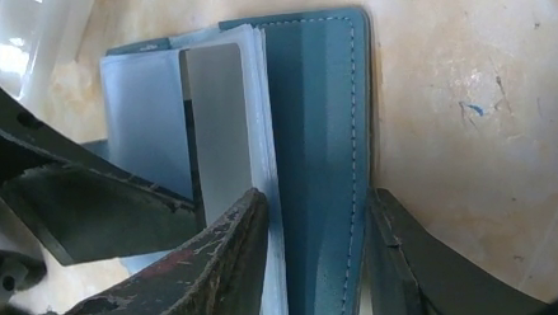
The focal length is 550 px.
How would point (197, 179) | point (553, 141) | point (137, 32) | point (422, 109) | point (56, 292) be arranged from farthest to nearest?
point (56, 292) > point (137, 32) > point (197, 179) > point (422, 109) > point (553, 141)

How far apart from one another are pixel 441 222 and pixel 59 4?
0.18 metres

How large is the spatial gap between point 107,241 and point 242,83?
4.01 inches

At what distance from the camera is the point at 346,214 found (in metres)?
0.16

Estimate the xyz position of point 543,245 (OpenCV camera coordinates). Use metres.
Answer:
(0.058, 0.019, 0.117)

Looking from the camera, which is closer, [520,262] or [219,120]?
[520,262]

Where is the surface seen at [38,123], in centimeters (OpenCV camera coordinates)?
(-8.8, -1.3, 21.0)

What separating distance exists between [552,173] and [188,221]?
0.13 metres

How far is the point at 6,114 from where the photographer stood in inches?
8.09

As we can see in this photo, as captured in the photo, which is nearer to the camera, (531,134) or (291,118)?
(531,134)

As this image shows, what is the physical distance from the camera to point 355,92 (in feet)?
0.48

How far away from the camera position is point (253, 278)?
0.12 metres

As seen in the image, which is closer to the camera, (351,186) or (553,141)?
(553,141)

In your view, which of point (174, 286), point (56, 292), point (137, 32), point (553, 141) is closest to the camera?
point (174, 286)

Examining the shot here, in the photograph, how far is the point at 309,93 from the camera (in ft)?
0.52

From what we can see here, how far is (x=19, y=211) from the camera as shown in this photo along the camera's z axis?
222 mm

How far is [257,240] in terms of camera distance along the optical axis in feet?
0.41

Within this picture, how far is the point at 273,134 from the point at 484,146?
67 millimetres

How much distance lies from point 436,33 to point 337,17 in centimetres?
3.1

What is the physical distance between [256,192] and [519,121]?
2.66 inches

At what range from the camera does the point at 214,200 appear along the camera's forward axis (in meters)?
0.20

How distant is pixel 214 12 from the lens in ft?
0.65

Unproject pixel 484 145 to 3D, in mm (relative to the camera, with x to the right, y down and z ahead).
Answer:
(48, -3, 123)
